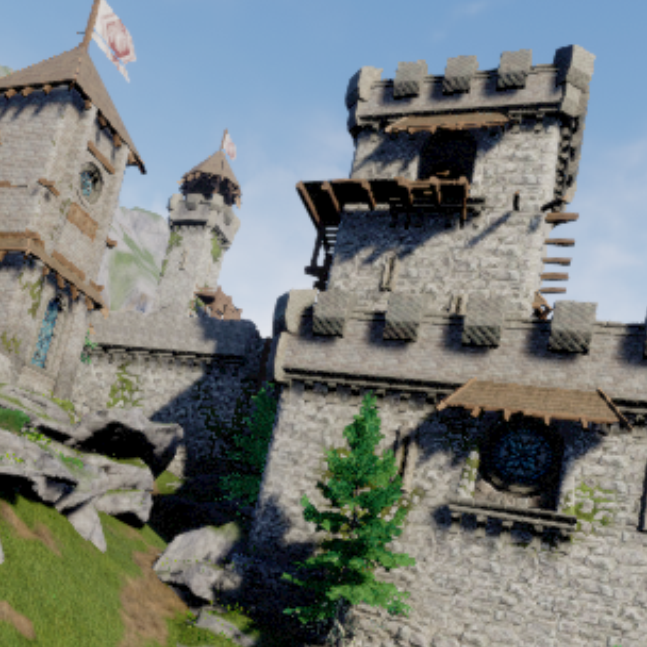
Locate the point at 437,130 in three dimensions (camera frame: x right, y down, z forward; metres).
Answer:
(5.45, -9.54, 38.93)

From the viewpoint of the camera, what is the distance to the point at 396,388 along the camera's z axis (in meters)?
28.0

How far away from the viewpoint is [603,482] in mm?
25134

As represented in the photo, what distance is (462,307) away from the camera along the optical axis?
3462 centimetres

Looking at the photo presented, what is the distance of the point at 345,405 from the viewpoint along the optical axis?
2855 cm

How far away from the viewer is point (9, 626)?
15.4 meters

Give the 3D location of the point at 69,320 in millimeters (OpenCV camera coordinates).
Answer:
(-13567, -261, 35238)

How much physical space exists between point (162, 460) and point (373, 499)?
16702 mm

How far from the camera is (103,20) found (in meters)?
42.2

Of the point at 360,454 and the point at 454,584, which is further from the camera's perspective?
the point at 454,584

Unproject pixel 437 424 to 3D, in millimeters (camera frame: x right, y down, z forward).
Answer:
(4297, 4020, 27329)

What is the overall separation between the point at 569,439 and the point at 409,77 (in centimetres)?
2198

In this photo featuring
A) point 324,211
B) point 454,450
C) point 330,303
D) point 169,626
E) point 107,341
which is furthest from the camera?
point 107,341

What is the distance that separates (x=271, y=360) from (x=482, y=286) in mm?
11396

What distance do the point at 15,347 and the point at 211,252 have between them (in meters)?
49.8

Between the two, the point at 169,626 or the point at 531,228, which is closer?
the point at 169,626

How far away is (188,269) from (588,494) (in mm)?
59381

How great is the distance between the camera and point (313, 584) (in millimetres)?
22800

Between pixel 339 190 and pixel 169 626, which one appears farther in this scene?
pixel 339 190

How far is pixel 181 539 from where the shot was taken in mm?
28098

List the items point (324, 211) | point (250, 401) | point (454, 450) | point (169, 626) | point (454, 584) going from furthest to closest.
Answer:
point (250, 401), point (324, 211), point (454, 450), point (454, 584), point (169, 626)

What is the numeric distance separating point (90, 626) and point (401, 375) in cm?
1533

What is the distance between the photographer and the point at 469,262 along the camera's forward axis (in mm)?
35670
